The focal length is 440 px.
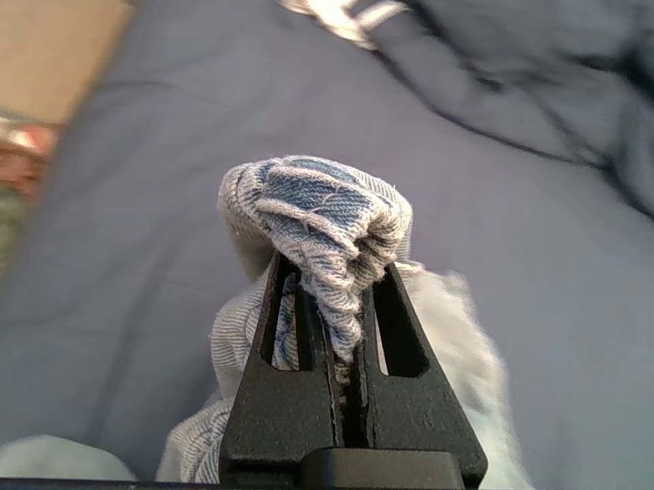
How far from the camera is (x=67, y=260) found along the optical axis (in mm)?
353

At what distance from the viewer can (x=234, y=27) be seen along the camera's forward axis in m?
0.57

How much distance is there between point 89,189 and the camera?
390 mm

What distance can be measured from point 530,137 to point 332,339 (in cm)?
69.9

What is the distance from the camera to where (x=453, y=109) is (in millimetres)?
651

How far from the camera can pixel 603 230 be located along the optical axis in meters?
0.70

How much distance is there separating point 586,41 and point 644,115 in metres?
0.18

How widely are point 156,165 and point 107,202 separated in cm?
6.2

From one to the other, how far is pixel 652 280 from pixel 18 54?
4.871 ft

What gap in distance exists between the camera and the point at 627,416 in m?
0.53

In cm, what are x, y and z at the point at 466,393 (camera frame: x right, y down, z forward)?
(13.2, 14.2, 43.4)

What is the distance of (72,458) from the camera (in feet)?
0.93

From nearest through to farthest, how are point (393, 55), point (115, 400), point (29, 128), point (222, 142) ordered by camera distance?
point (115, 400) < point (222, 142) < point (393, 55) < point (29, 128)

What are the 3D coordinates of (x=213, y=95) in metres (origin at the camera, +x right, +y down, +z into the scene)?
(-0.129, -0.170, 0.495)

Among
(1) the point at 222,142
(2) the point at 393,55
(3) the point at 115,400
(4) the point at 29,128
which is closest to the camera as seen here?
(3) the point at 115,400

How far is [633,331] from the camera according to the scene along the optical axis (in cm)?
61.3

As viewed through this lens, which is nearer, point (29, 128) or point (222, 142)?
point (222, 142)

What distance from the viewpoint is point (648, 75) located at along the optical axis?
0.69 meters

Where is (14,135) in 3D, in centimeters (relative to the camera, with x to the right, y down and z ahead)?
(-72.1, -25.3, 96.3)

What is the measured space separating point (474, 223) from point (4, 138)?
3.331ft

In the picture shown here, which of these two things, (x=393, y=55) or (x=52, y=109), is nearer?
(x=393, y=55)

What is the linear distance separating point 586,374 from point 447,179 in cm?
28.1

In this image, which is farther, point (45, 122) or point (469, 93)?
point (45, 122)
